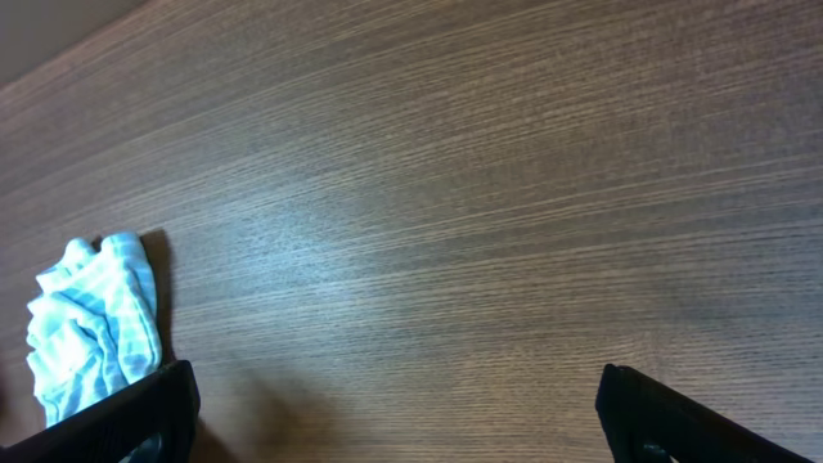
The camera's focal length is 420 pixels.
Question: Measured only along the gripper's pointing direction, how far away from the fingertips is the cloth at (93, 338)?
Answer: approximately 17.1 centimetres

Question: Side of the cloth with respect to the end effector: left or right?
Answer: left

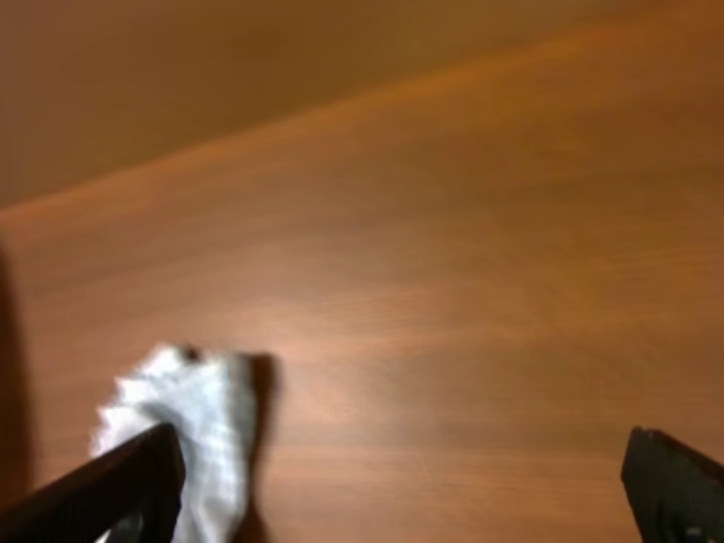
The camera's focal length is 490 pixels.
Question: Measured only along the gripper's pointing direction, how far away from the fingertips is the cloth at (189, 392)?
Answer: approximately 18.3 centimetres

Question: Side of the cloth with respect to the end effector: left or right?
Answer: left

